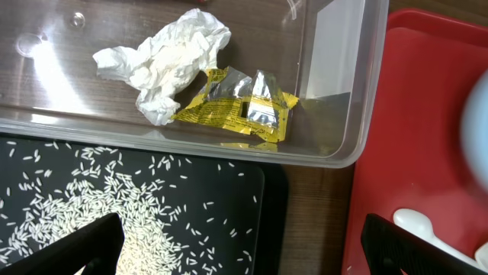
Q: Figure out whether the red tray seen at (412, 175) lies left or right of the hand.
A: right
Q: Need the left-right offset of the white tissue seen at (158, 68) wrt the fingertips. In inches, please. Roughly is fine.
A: left: 3
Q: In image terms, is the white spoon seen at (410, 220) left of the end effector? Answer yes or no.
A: No.
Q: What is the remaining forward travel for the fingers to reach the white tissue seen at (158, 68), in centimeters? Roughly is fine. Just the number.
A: 13
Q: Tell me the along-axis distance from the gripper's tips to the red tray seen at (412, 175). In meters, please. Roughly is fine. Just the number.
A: 0.16
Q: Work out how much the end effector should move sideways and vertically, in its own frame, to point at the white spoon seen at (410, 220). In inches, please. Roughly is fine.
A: right: 7, down: 5
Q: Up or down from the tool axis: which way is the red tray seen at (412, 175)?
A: down
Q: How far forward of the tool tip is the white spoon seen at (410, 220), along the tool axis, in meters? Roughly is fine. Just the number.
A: 0.13
